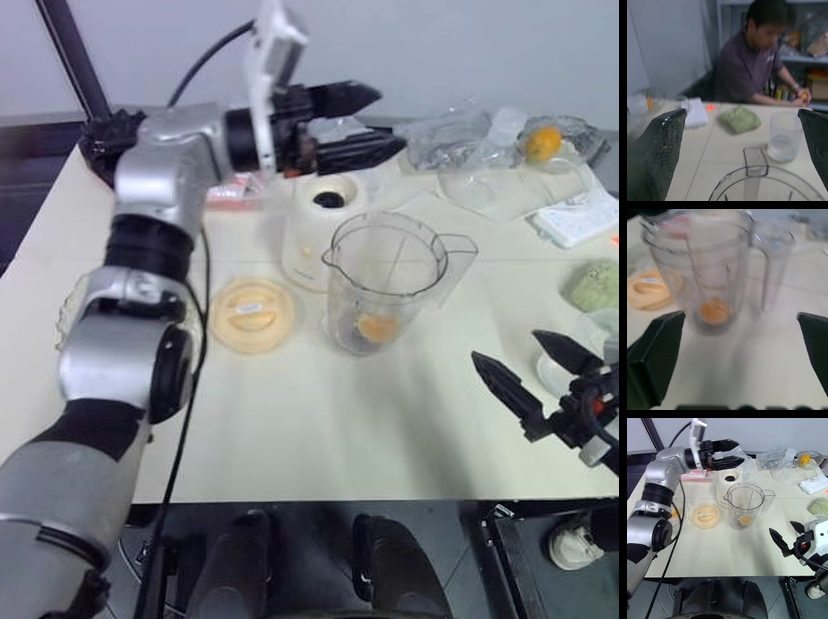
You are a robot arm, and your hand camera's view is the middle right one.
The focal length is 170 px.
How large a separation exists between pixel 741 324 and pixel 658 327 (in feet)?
0.81

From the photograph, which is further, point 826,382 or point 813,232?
point 813,232

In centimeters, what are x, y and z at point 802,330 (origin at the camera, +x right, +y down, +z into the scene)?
(4.3, 1.2, 9.6)

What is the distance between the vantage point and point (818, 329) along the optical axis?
0.08m

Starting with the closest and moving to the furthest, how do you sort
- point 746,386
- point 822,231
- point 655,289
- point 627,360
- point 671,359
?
1. point 627,360
2. point 671,359
3. point 746,386
4. point 655,289
5. point 822,231

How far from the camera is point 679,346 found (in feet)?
0.29

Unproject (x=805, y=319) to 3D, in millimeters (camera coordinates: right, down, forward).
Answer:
(44, 6, 93)

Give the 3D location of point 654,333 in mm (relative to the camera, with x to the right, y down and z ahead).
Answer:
(-30, 10, 66)

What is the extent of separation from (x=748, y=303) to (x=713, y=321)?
0.10 m

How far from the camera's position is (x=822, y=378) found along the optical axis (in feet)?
0.25

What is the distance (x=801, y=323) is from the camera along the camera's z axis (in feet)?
0.32

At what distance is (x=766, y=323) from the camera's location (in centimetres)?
30.8

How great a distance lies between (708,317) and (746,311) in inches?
3.75

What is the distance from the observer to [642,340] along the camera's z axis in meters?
0.06

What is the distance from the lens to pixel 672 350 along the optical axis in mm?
78

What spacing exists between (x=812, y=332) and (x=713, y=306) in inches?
6.97

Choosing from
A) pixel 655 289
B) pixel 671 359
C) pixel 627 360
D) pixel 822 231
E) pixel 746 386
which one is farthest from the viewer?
pixel 822 231

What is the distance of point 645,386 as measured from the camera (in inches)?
2.38

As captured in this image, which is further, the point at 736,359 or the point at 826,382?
the point at 736,359

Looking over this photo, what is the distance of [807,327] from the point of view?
3.58 inches

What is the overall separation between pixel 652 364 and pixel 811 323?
78 mm

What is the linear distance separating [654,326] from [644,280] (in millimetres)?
351

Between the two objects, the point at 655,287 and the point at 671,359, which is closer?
the point at 671,359
